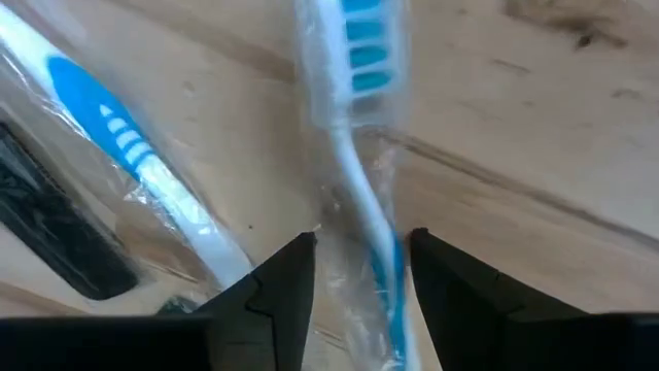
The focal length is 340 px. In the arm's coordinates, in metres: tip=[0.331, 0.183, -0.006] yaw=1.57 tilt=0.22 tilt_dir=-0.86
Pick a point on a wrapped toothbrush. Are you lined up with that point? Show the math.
Wrapped toothbrush: at (355, 175)
Where the gripper would land: (368, 243)
Gap right in the picture ≈ -0.005 m
Gap up in the picture ≈ 0.026 m
Picture right, in the arm's axes = (cos(yaw), sin(yaw)) = (cos(1.57), sin(1.57)) = (0.001, 1.000)
Picture up, in the arm's axes = (-sin(yaw), cos(yaw)) = (-1.000, 0.001)
Move = gap right * picture right + gap up * picture up = -0.005 * (0.001, 1.000) + 0.026 * (-1.000, 0.001) = (-0.026, -0.005) m
Goal = tip + move = (0.331, 0.183) + (-0.026, -0.005) = (0.305, 0.178) m
Length of the move = sqrt((-0.026)^2 + (-0.005)^2) = 0.026 m
Lined up (within 0.02 m)? 0.026 >= 0.02, so no
